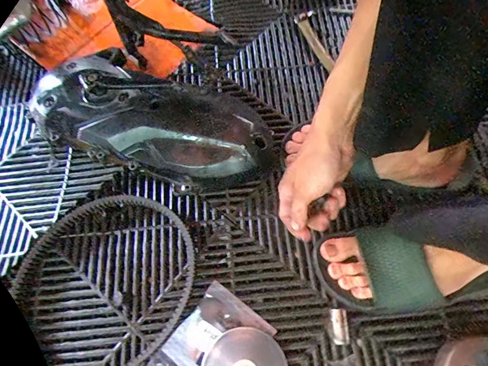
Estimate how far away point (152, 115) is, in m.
0.455
